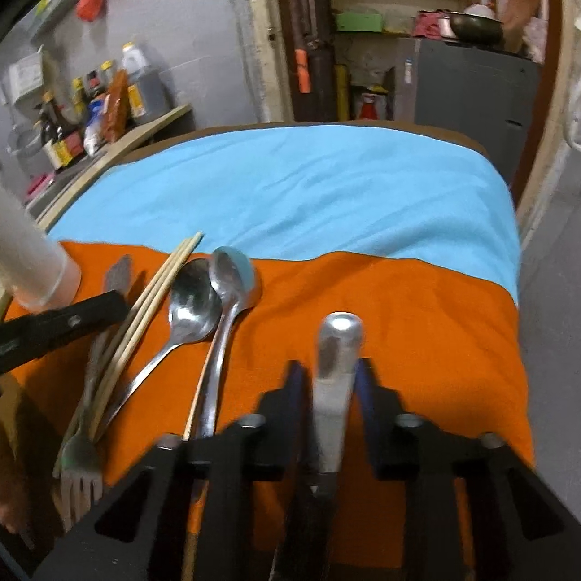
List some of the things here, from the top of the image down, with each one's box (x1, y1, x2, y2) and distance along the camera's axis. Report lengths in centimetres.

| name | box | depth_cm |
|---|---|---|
| wooden chopstick | [89, 233, 202, 440] | 12.9 |
| metal spoon | [193, 247, 262, 437] | 13.7 |
| metal spoon | [96, 258, 221, 440] | 13.0 |

